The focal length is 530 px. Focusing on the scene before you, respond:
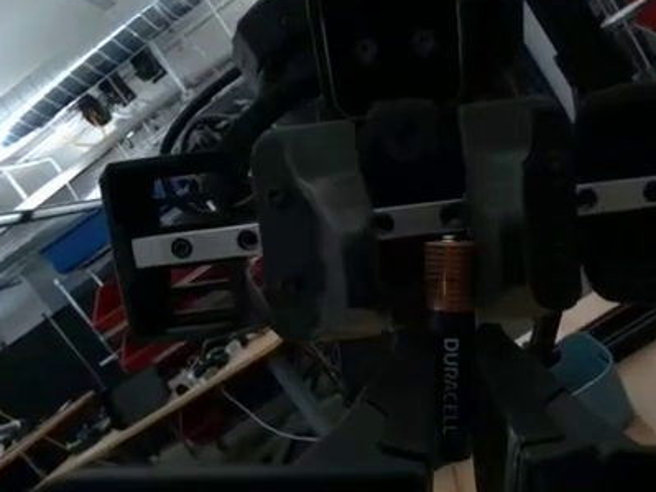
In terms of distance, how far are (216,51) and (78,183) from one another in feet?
4.719

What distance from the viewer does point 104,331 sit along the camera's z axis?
3.723 meters

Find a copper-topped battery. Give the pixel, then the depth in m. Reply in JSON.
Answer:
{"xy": [449, 352], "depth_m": 0.091}

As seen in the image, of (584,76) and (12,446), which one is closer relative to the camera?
(584,76)

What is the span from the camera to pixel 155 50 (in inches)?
160.73

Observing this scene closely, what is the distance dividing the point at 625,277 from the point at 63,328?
427.1cm

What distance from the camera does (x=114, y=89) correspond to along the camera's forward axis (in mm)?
4137

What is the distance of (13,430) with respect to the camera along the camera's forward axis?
3.752 metres

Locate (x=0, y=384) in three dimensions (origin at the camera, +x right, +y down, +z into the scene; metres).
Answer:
(-2.324, 0.994, 4.013)

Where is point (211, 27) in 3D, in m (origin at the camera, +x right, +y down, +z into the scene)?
(-0.833, -1.590, 4.035)

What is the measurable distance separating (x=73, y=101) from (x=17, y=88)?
1.095 feet

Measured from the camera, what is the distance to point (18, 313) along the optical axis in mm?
4217

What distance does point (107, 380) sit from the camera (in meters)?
3.840

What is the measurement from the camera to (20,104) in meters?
3.868

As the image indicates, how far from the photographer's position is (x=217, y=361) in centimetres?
269.6

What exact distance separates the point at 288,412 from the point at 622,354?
2.638 m

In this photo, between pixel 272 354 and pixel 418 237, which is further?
pixel 272 354

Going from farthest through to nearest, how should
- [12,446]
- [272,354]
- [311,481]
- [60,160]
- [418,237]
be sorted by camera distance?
[60,160]
[12,446]
[272,354]
[418,237]
[311,481]
